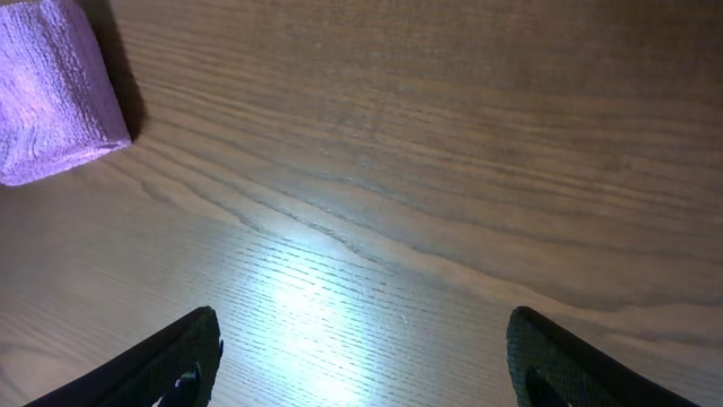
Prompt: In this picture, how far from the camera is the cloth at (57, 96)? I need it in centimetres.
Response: Somewhere near 25.0 cm.

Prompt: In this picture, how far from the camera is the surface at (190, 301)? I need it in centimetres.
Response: Somewhere near 29.6 cm.

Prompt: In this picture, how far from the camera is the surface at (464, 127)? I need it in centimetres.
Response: Somewhere near 22.3 cm.

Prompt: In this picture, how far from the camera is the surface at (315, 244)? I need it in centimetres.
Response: Somewhere near 26.0 cm.

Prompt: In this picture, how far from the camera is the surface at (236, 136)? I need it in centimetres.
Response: Somewhere near 26.5 cm.

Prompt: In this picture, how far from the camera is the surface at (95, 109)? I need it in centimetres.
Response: Somewhere near 26.1 cm.

